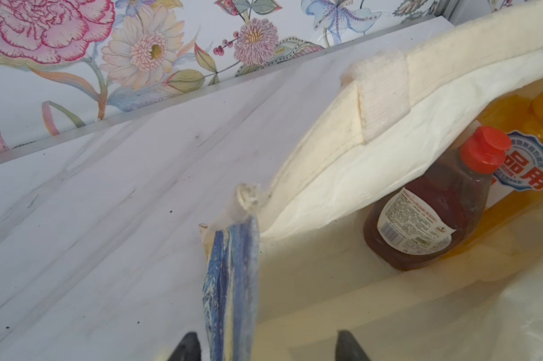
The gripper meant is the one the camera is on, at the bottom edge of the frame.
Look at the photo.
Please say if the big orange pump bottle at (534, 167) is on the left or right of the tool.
right
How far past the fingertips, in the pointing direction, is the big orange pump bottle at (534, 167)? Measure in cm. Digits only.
15.4
